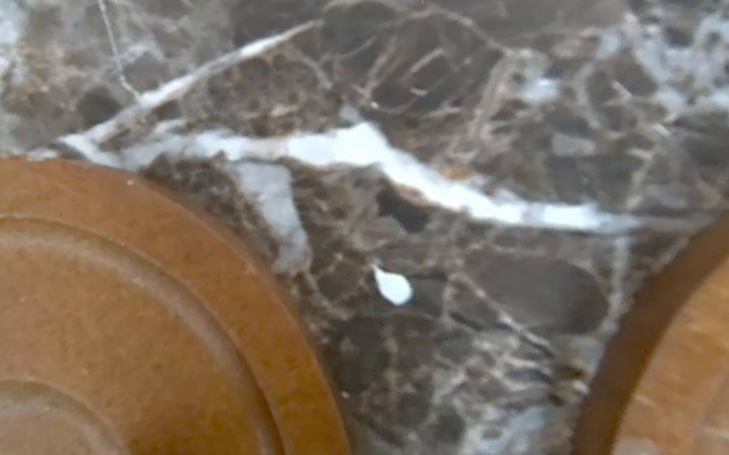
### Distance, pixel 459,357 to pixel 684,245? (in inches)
1.5

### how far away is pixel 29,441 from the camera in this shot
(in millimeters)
93

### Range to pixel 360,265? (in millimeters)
104

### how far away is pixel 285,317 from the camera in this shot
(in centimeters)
9.2

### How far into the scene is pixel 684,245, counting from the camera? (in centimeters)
10.6

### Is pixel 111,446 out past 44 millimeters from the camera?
yes

